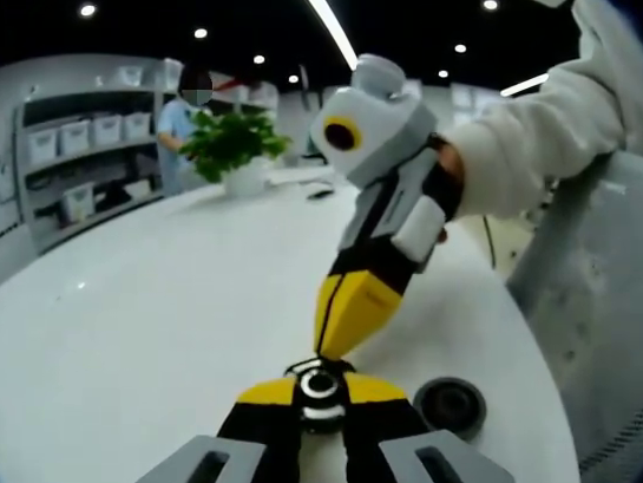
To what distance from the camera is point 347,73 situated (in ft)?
14.975

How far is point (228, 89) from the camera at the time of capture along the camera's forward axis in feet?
10.214

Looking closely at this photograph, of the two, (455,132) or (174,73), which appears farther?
(174,73)

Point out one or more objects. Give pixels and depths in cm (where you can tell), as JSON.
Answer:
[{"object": "wheel", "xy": [321, 385], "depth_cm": 11.5}, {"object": "plant", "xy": [233, 143], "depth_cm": 67.9}, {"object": "thin black ring", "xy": [309, 364]}, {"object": "table", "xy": [132, 327], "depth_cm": 18.1}]

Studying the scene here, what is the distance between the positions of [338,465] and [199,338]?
0.144 metres

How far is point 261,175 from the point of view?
2.642 feet

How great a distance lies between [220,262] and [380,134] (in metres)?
0.258

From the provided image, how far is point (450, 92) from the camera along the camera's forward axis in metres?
4.124

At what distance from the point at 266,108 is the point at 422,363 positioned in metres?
4.718

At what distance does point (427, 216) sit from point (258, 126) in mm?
723

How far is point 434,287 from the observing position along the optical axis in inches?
9.11

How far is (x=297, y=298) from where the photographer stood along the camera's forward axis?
0.751ft

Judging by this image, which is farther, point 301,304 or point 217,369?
point 301,304

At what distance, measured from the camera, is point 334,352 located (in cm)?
12.1

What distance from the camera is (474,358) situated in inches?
5.49

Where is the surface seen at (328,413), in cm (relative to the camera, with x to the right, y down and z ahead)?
(0.4, 8.2, 10.0)

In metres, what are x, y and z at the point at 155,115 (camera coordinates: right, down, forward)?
(-1.592, -1.272, 1.823)

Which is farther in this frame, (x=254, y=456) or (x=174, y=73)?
(x=174, y=73)
